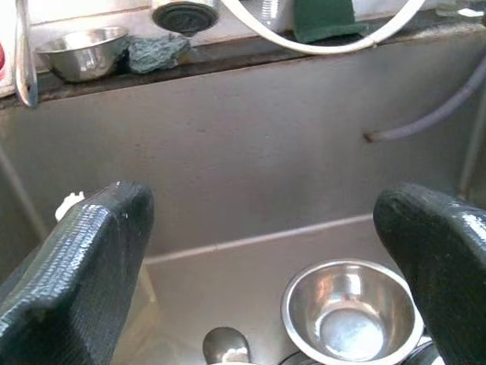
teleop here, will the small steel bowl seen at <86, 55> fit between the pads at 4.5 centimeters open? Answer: No.
